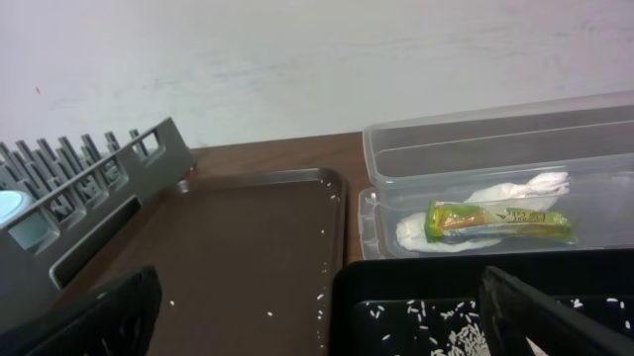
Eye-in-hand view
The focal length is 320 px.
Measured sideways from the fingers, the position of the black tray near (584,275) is 21 cm right.
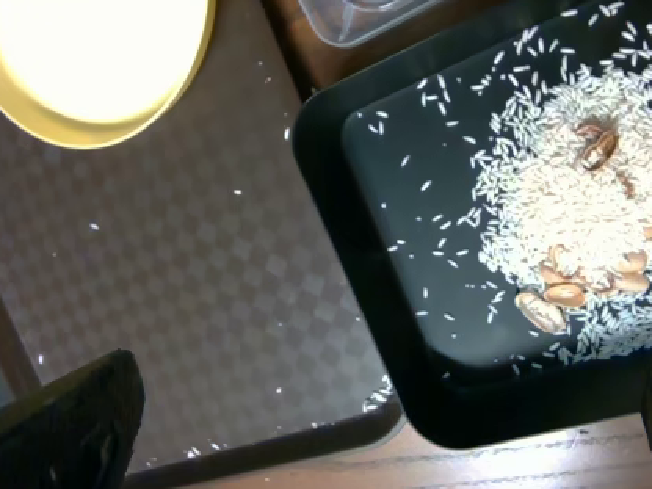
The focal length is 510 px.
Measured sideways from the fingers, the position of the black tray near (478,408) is 5 cm right.
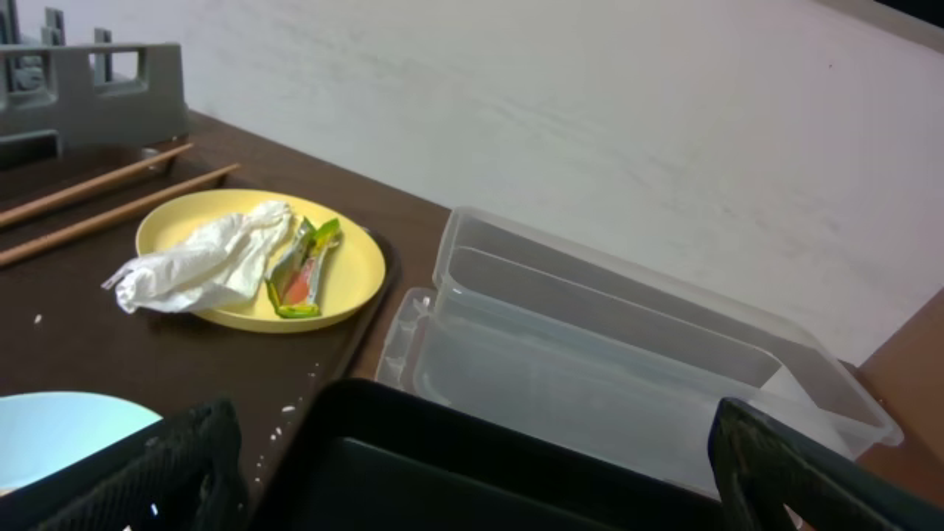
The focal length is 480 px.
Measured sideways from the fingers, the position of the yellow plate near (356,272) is 10 cm left.
